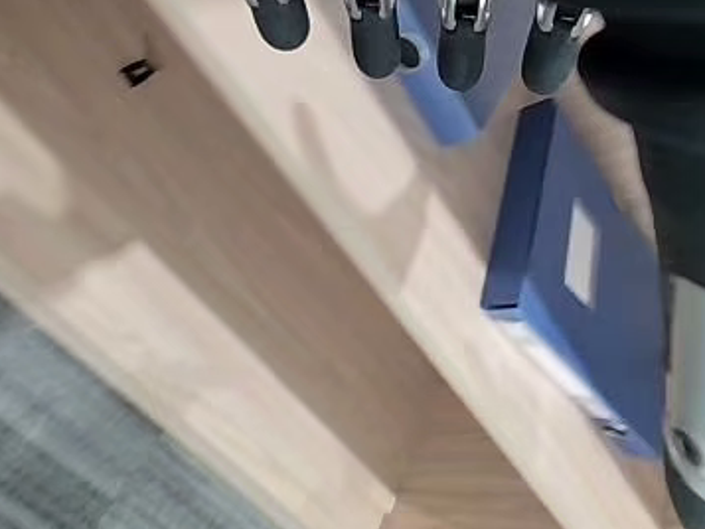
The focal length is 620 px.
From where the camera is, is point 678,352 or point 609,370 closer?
point 678,352

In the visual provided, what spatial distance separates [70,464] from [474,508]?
1.538 ft

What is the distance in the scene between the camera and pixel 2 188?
585mm

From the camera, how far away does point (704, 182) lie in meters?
0.059

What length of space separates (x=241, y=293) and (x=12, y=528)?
0.996ft

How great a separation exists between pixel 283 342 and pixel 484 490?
1.056 ft

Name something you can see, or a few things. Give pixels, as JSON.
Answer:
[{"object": "folder", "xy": [557, 299]}]

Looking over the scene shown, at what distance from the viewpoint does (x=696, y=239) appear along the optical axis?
6.4cm

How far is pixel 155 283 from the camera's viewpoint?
2.210 feet

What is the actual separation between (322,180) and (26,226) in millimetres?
372

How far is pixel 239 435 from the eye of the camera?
0.723 meters

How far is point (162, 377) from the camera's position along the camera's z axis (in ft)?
2.188

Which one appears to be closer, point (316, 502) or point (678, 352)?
point (678, 352)

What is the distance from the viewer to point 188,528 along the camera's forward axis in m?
0.735

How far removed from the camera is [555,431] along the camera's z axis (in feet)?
1.636

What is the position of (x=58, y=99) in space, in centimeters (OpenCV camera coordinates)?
(-28.2, -16.1, 62.5)

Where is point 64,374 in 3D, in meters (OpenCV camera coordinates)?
(-0.287, 0.109, 0.665)

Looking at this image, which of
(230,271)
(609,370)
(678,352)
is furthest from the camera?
(230,271)
